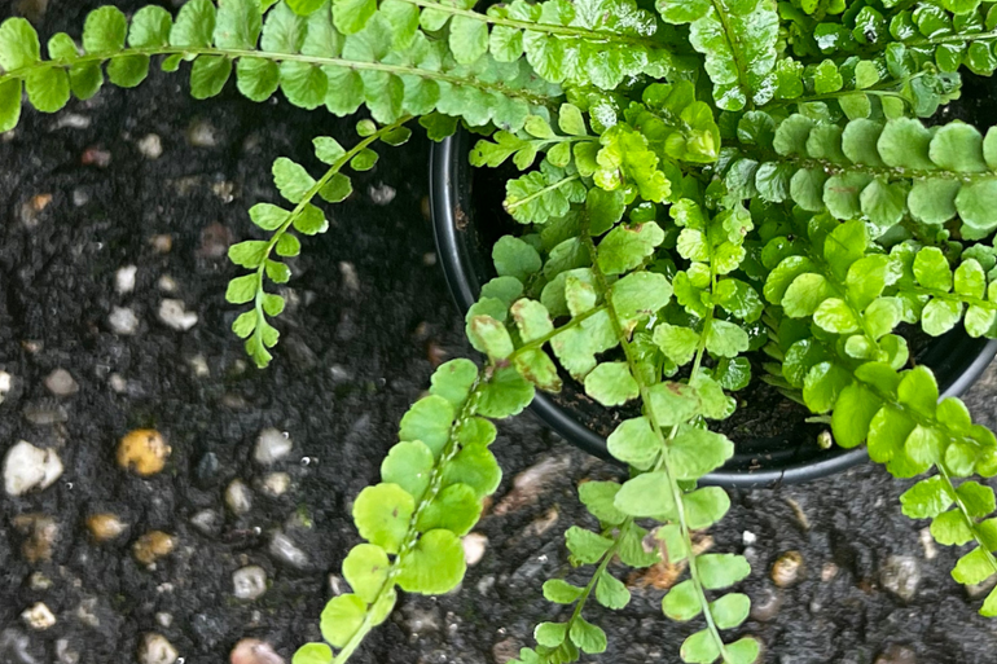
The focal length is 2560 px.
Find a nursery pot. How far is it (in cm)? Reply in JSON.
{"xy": [794, 436], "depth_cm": 54.6}
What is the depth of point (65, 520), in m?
0.60
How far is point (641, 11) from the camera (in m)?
0.50
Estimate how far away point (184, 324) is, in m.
0.60
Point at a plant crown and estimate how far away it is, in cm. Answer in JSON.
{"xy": [728, 105], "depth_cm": 49.1}
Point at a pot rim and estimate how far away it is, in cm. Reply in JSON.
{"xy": [563, 420], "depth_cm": 52.2}
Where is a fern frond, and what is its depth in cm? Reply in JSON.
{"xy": [294, 228], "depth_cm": 49.5}
